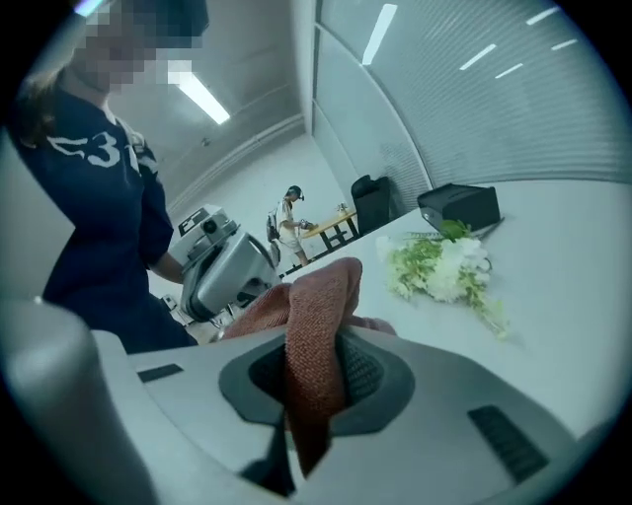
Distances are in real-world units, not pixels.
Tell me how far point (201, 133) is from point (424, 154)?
3.164 m

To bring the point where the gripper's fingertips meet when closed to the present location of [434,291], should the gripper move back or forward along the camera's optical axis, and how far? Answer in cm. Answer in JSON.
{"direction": "forward", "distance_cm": 5.9}

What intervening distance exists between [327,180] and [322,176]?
14.2 cm

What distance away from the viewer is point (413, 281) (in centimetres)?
19.6

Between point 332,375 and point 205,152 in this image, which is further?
point 205,152

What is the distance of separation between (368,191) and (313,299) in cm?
148.5

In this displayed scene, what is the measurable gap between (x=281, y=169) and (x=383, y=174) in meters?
2.314

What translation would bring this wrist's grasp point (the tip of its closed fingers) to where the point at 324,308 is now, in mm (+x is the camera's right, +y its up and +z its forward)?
(10, 18, -18)

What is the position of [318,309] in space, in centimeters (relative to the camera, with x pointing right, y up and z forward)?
(-0.1, -3.5, 8.8)

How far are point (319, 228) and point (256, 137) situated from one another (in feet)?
7.400

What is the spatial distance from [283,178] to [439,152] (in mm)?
2832

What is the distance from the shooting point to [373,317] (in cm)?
21.3

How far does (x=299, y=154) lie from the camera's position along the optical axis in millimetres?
2735

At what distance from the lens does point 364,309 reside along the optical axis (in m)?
0.239

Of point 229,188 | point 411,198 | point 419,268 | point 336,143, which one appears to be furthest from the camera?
point 229,188

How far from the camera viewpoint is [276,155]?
2754 millimetres

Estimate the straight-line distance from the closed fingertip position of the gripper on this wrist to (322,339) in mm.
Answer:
34

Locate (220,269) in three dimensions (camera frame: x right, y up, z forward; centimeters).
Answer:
(-7.6, -1.4, 10.2)

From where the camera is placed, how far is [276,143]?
2.694 m

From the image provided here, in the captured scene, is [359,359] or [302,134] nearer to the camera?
[359,359]

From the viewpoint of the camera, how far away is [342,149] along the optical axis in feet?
5.747

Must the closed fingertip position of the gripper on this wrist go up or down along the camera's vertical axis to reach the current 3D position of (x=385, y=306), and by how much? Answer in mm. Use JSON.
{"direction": "down", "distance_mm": 34}

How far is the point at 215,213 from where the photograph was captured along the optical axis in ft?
0.536

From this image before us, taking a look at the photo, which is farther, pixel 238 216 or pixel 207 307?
pixel 238 216

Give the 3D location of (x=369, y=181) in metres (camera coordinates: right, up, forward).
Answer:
(0.458, 0.631, 1.254)

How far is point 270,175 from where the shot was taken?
285.2 cm

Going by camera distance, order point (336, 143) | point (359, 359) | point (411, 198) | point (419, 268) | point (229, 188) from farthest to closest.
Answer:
point (229, 188), point (336, 143), point (411, 198), point (419, 268), point (359, 359)
